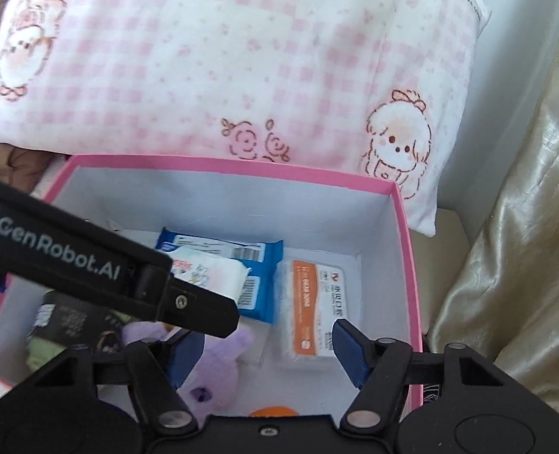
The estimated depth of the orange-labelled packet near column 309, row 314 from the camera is 0.239 m.
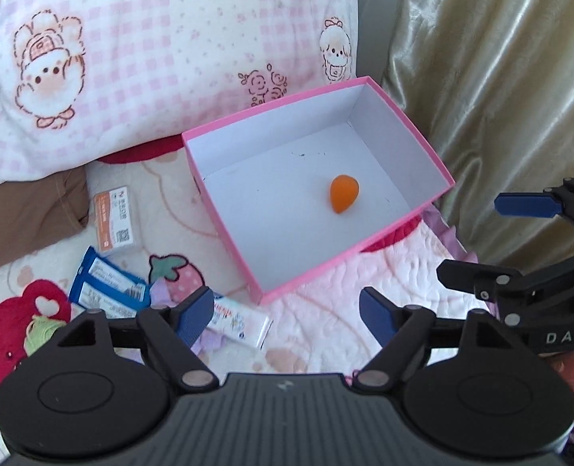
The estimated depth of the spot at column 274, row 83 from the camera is 0.428 m.
